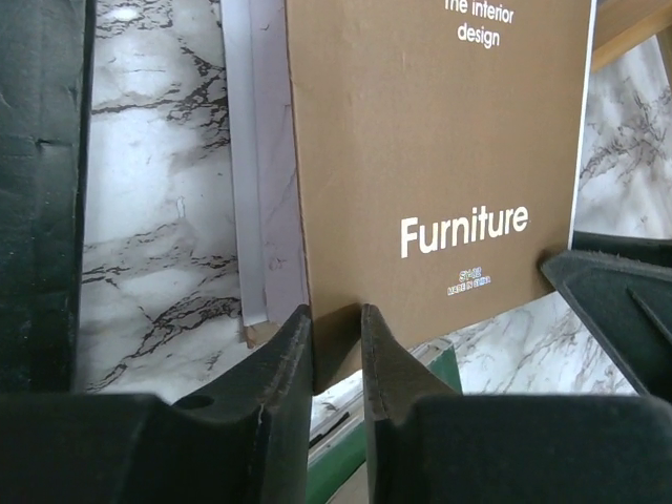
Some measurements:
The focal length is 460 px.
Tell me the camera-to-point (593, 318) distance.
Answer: 7.7 inches
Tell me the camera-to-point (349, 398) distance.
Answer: 8.2 inches
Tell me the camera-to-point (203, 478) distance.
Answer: 1.8 inches
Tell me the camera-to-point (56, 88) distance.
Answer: 4.3 inches
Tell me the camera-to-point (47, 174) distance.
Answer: 4.4 inches
